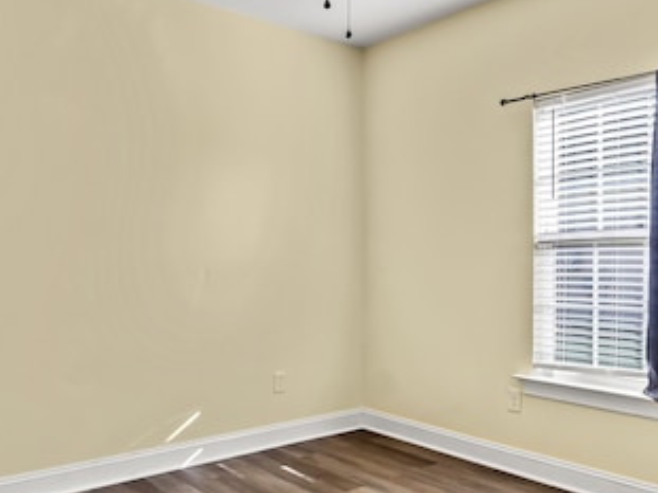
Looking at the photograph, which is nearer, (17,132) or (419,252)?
(17,132)

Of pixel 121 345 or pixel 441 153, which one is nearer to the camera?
pixel 121 345

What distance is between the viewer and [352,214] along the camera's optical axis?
466 centimetres

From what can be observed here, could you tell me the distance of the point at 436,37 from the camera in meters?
4.16

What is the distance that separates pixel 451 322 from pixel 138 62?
2415 mm

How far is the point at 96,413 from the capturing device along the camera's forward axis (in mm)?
3406

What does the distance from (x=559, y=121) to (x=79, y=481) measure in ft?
10.4

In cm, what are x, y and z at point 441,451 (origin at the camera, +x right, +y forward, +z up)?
(70, 404, -128)

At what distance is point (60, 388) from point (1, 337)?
1.31ft

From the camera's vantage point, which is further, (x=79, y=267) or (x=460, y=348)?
(x=460, y=348)

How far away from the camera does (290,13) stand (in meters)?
4.03

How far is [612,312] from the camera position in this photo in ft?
10.8

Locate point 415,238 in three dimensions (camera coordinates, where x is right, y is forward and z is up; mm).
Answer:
(575, 4300, 56)

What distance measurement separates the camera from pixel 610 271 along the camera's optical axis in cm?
329

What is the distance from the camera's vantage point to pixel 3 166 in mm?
3111

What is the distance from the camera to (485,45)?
12.7 ft

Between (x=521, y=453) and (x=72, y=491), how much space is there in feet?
7.89

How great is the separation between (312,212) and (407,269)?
753 mm

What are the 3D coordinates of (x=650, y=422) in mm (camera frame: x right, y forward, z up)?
(1526, 3088, -834)

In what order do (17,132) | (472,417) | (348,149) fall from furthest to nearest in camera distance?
(348,149) → (472,417) → (17,132)

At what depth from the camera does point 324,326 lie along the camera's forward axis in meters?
4.47

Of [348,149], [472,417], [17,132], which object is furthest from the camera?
[348,149]

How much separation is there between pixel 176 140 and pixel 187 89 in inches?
12.4
